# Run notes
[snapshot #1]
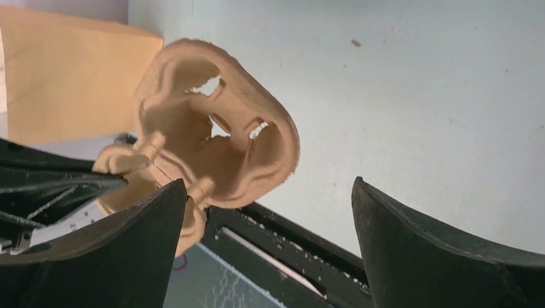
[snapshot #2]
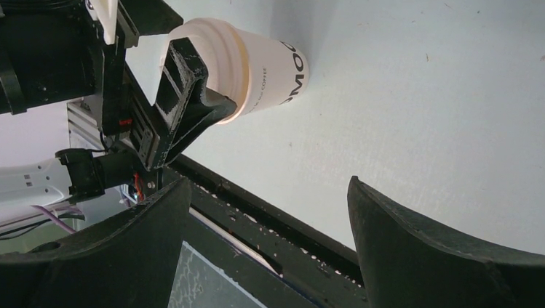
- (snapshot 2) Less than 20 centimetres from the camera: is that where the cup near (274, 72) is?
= no
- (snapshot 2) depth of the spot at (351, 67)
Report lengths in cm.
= 30.7
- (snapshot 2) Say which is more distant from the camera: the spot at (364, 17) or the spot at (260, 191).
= spot at (260, 191)
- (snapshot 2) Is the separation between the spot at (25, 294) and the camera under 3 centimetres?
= no
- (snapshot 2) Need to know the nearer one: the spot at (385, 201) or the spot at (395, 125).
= spot at (385, 201)
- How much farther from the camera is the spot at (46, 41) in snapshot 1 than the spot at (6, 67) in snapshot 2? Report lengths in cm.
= 35.9
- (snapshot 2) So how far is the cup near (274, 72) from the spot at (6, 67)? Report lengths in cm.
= 19.0
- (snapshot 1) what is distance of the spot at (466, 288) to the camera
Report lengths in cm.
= 6.2
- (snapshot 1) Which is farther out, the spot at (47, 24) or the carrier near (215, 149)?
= spot at (47, 24)
